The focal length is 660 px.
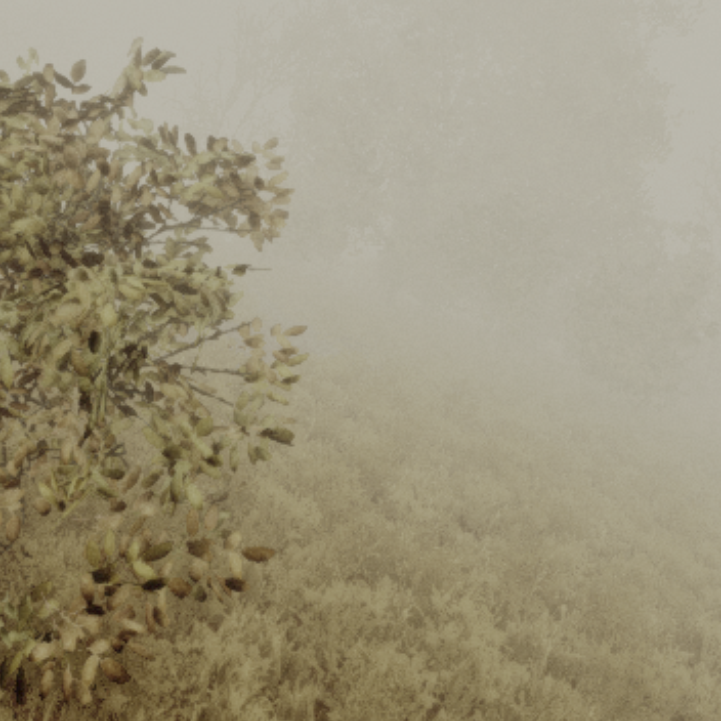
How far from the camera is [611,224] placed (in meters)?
23.8

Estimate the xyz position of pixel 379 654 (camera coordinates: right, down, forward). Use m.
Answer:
(0.09, 1.88, 4.78)

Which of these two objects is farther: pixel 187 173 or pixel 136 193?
pixel 187 173

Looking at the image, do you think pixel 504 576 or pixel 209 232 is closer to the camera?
pixel 504 576

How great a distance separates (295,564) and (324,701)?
1.16 metres

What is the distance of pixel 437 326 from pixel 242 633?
21.1 metres

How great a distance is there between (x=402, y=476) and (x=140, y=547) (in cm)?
555

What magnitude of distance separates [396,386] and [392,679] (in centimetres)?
896

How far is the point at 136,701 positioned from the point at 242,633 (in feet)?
3.39

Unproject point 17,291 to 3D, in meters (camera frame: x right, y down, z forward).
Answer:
(-1.95, -0.39, 3.51)

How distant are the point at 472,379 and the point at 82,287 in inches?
559

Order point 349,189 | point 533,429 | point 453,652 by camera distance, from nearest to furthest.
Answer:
point 453,652 → point 533,429 → point 349,189

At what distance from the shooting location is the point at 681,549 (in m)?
9.39

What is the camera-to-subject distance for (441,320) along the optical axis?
90.8ft

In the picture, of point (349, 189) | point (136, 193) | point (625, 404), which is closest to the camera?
point (136, 193)

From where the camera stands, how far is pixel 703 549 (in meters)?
10.3

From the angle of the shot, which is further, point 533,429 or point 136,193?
point 533,429

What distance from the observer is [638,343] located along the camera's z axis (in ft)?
71.5

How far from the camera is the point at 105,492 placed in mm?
3572

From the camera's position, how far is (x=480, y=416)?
14.0 metres

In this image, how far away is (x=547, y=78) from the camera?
23152 millimetres

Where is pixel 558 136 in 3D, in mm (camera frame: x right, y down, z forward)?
(7170, -8341, 23910)

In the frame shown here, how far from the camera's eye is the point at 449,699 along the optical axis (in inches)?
215
